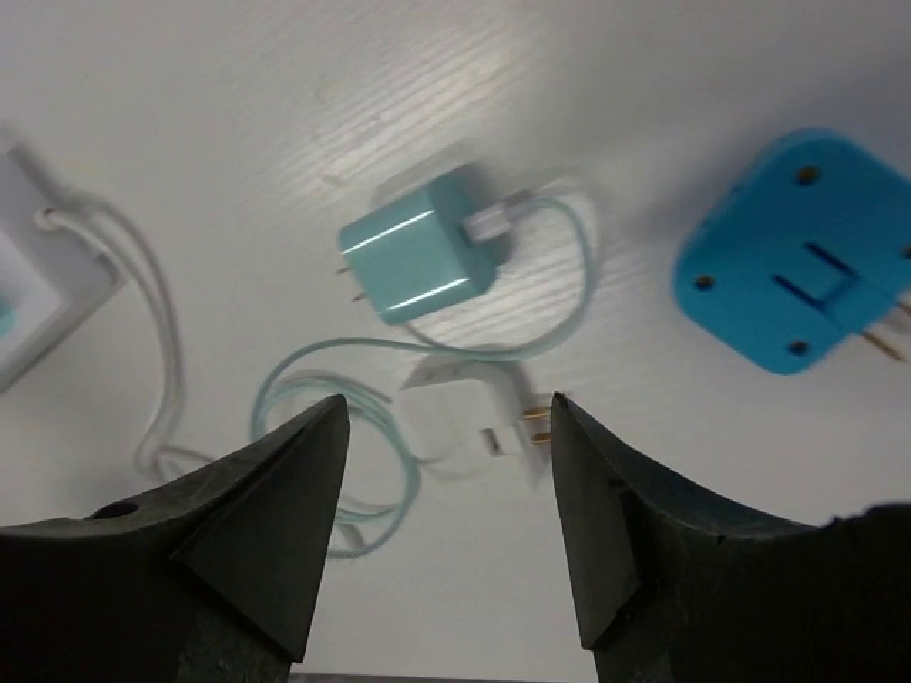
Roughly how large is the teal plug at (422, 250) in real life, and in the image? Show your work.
Real span ≈ 4.0 cm
Opposite edges: (396, 201), (452, 305)
Span in the image = sqrt((452 - 396)^2 + (305 - 201)^2) = 118 px
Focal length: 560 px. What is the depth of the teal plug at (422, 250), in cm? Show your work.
Distance = focal length * real span / span in the image = 560 * 4.0 / 118 = 19.0 cm
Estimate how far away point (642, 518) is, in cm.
7.1
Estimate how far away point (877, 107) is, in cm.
15.0
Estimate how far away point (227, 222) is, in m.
0.246
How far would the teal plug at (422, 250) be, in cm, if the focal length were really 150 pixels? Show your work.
Distance = focal length * real span / span in the image = 150 * 4.0 / 118 = 5.1 cm
